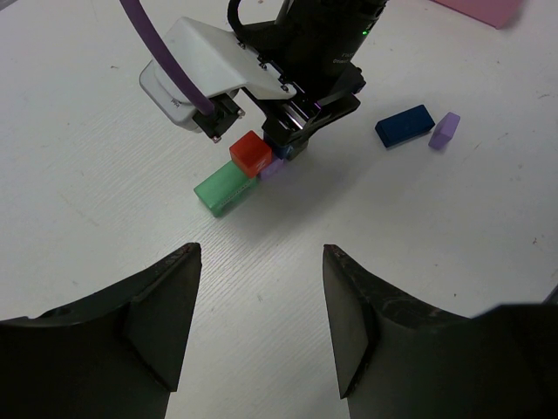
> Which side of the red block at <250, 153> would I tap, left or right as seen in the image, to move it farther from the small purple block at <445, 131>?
Right
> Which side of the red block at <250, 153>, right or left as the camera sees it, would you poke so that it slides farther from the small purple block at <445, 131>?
Right
